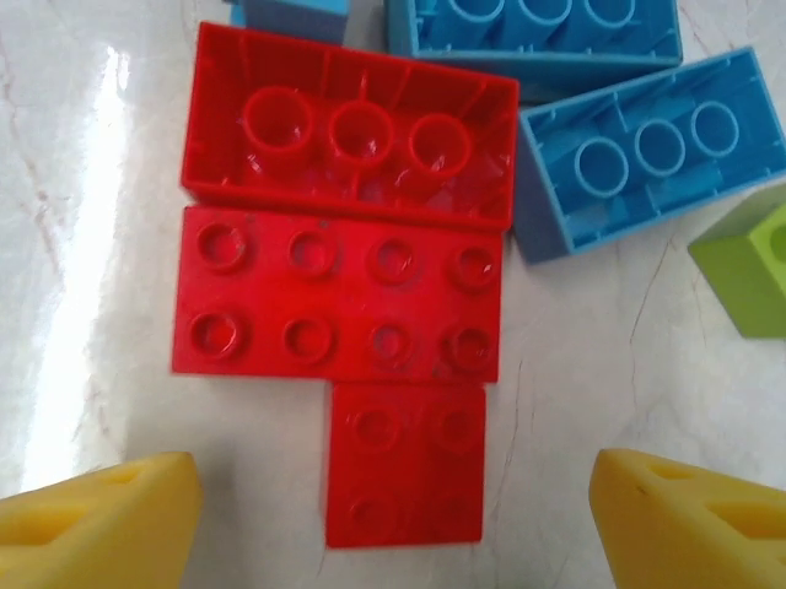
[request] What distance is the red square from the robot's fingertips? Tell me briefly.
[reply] Distance from the claw tips to the red square is estimated at 0.3 centimetres.
